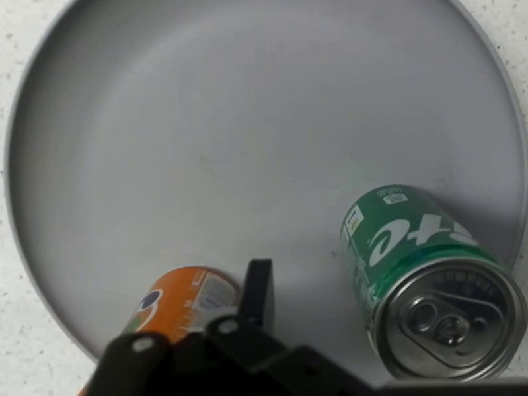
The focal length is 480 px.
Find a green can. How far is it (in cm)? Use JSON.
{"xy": [438, 295], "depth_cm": 17.2}
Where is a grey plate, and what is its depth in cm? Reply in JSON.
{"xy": [224, 107], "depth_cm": 24.3}
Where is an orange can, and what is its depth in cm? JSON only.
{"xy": [191, 295], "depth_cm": 23.4}
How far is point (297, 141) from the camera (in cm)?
25.0
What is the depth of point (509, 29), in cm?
23.9
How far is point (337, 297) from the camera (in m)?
0.278
